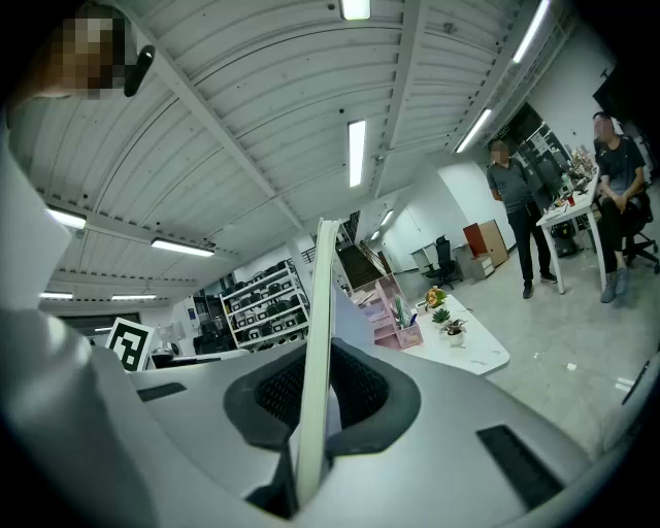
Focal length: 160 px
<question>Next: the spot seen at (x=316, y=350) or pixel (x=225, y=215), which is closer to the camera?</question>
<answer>the spot seen at (x=316, y=350)</answer>
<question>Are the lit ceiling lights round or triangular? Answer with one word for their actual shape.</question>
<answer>Rectangular</answer>
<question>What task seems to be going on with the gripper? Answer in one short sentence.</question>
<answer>The gripper seems to be holding or moving a thin, pale, flat item near a white table.</answer>
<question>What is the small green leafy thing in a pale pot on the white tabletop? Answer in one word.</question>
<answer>Plant</answer>
